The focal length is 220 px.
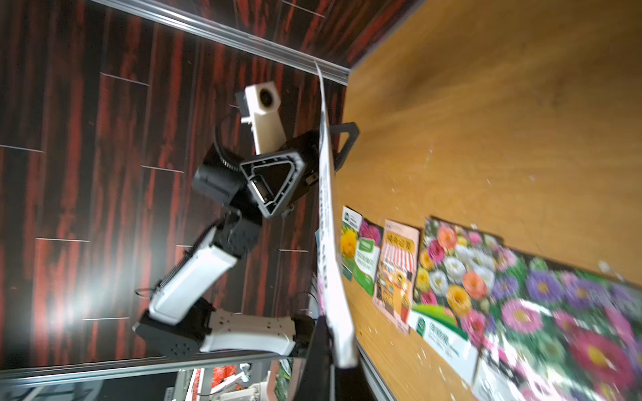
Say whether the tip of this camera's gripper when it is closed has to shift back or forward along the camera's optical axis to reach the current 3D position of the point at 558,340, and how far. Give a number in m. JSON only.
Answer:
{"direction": "forward", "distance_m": 0.111}

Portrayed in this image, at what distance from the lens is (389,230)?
46.6 cm

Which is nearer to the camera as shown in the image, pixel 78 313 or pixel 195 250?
pixel 195 250

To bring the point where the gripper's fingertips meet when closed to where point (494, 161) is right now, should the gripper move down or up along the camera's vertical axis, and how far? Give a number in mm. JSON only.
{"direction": "up", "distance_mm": 94}

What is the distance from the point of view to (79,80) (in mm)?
629

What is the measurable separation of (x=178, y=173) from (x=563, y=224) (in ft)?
2.88

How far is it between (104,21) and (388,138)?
0.85 metres

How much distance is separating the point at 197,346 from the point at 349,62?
0.85 metres

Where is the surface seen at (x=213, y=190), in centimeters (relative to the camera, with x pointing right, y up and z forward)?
(-16.4, 1.2, 33.0)

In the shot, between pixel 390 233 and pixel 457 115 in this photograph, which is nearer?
pixel 457 115

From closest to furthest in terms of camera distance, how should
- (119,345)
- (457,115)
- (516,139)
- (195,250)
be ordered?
(516,139)
(457,115)
(195,250)
(119,345)

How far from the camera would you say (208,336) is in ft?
1.43

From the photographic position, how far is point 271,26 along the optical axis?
2.115ft

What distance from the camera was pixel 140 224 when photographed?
2.331 ft

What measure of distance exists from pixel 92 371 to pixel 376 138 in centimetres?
109.2

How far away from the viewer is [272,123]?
28.0 cm

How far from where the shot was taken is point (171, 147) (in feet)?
2.34

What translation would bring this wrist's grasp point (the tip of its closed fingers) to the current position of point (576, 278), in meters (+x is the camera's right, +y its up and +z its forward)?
(0.223, -0.016, 0.105)

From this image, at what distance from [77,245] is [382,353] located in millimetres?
895

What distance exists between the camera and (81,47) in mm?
624

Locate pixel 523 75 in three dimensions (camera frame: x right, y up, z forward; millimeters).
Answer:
(229, 133, 258)

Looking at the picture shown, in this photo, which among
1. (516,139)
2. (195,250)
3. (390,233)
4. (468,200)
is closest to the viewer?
(516,139)

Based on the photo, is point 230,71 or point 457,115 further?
point 230,71

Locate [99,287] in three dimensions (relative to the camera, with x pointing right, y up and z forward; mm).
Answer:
(-700, -257, 696)

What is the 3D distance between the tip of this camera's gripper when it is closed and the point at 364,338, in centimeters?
50.1

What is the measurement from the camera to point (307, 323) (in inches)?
22.31

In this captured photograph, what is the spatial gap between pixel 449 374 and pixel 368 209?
0.33m
